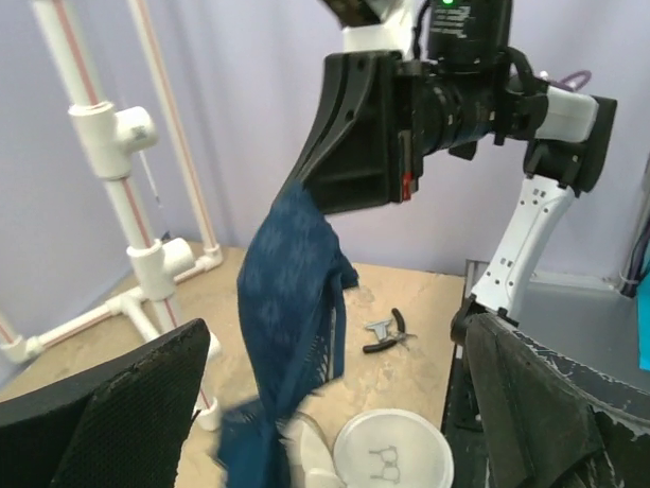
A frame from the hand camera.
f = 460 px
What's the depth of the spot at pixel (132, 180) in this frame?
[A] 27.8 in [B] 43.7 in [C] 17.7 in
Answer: C
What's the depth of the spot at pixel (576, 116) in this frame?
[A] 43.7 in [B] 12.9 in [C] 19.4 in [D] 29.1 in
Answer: C
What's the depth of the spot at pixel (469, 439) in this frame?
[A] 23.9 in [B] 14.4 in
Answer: A
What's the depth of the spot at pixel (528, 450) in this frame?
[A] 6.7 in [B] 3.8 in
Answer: B
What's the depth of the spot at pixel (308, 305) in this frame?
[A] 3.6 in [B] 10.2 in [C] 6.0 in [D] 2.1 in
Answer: B
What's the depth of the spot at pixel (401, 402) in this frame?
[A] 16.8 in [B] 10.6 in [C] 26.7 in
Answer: C
